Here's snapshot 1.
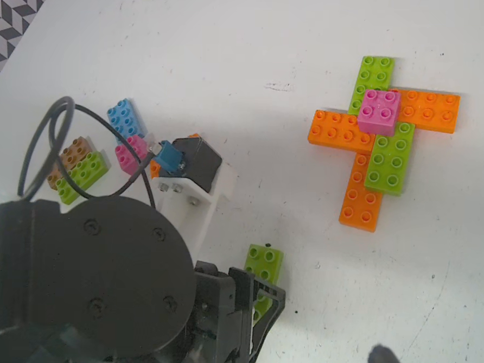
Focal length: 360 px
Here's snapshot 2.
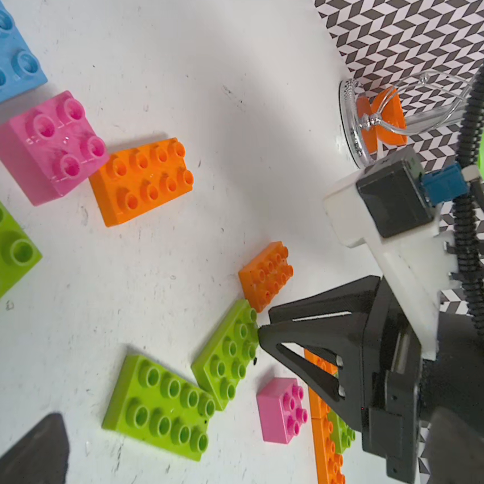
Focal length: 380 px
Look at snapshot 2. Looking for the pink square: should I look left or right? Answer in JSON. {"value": "left"}
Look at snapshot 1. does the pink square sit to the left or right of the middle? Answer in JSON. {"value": "right"}
